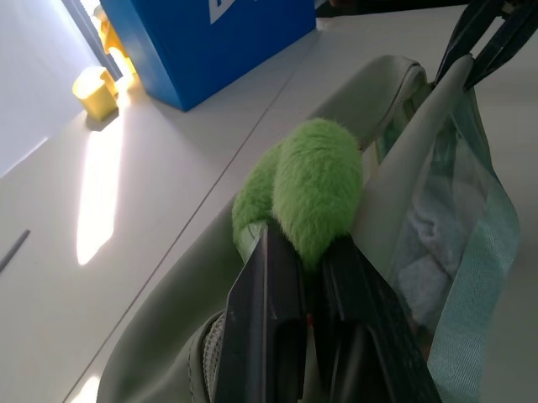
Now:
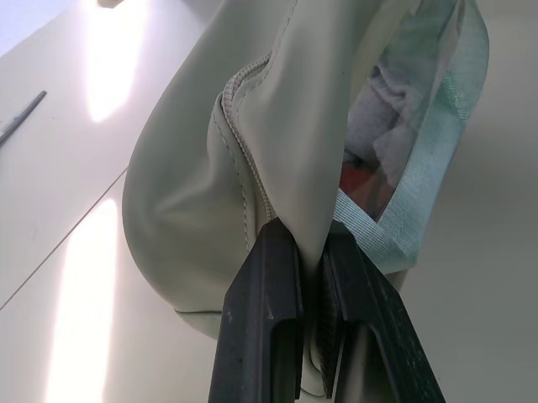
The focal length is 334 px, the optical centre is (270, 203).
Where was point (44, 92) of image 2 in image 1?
[28, 232]
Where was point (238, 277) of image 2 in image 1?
on the gripper
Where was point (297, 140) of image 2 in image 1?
out of view
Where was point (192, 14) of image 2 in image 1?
[178, 135]
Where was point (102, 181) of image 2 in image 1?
[86, 346]
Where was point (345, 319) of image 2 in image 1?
on the gripper
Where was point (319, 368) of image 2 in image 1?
on the gripper
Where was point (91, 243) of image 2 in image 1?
out of view
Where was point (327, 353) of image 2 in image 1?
on the gripper
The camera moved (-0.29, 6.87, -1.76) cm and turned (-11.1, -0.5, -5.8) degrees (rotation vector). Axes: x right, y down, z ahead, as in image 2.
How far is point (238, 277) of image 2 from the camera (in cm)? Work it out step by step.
In image 1: it moves with the camera, so can't triangulate
Estimated depth ≈ 6.7 cm
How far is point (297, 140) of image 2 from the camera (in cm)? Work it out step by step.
In image 1: out of view, so can't triangulate
Estimated depth ≈ 8.1 cm
